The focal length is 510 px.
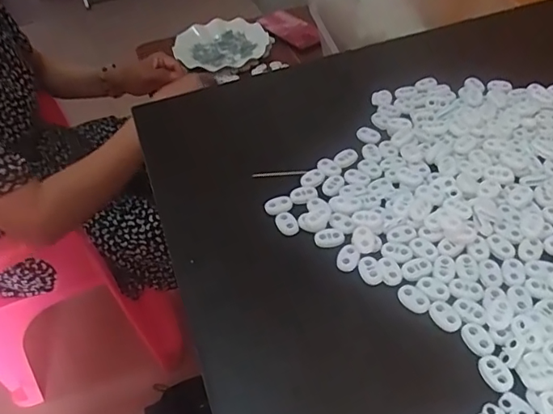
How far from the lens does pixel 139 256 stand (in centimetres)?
88.9

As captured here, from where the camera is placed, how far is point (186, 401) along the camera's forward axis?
3.308 feet

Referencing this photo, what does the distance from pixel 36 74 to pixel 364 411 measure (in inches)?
33.71

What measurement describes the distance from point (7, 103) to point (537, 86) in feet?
2.389

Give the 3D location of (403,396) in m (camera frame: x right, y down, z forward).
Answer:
(0.119, 0.178, 0.478)

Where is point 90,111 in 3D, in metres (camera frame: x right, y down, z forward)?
(-0.386, -0.198, 1.061)

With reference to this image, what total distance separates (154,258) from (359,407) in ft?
1.720

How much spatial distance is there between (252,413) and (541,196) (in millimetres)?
323

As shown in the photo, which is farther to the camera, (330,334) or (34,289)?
(34,289)

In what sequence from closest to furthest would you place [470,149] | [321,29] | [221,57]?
[470,149] < [321,29] < [221,57]

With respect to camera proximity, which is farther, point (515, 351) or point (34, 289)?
point (34, 289)

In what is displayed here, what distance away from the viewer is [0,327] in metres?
0.978

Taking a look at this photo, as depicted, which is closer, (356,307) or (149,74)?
(356,307)

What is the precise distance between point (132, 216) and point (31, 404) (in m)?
0.554

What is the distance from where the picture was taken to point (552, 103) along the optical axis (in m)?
0.473

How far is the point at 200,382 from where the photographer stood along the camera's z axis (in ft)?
3.395

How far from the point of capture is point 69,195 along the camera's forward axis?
2.295 ft

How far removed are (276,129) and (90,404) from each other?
2.570ft

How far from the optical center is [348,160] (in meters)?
0.443

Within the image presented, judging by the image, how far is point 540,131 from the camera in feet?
1.474

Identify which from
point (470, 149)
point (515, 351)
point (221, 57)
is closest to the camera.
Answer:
point (515, 351)

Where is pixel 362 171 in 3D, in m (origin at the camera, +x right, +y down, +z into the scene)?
(0.073, -0.030, 0.431)

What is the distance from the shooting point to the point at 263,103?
1.946ft
